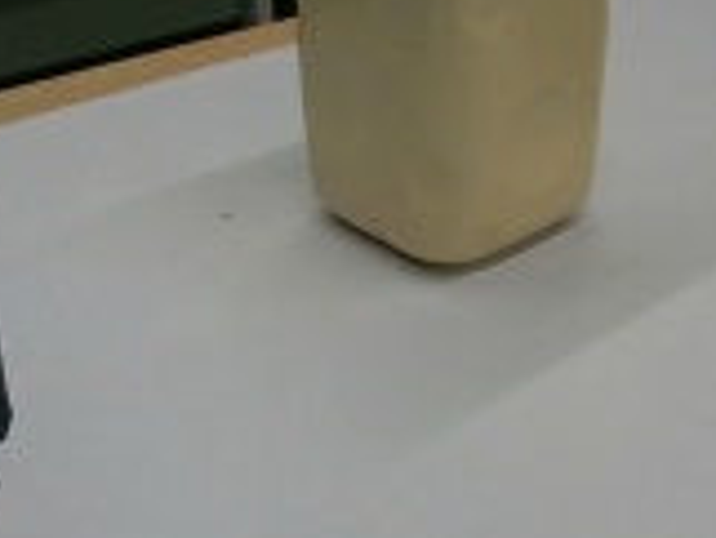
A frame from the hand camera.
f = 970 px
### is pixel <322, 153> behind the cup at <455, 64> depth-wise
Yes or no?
yes

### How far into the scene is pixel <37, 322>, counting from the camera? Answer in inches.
11.9 in.

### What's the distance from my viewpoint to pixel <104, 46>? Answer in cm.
Approximately 179.4 cm.

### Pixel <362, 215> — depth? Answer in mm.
It's about 326 mm away.

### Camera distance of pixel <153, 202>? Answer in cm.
Roughly 37.1 cm from the viewpoint.

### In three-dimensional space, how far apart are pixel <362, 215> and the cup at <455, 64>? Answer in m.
roughly 0.072 m

